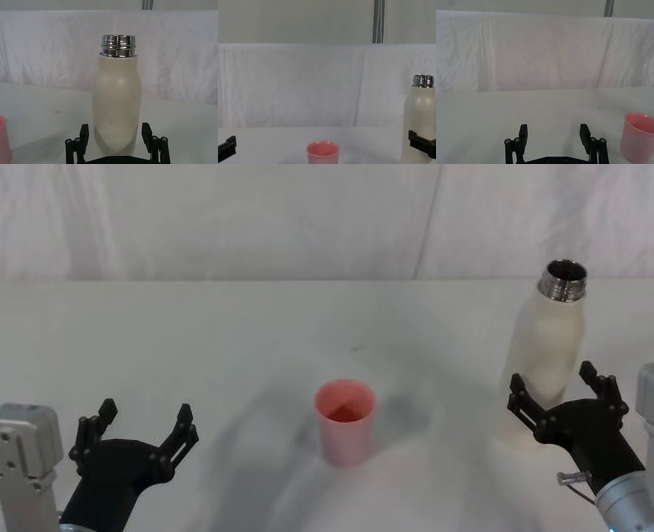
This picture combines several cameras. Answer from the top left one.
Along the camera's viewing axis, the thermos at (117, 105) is 14.9 cm out.
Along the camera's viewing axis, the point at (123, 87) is 14.6 cm out.
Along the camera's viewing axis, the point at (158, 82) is 54.1 cm out.
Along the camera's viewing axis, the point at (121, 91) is 14.5 cm out.
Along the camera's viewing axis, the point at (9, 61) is 64.2 cm out.
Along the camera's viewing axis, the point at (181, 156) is 26.6 cm out.
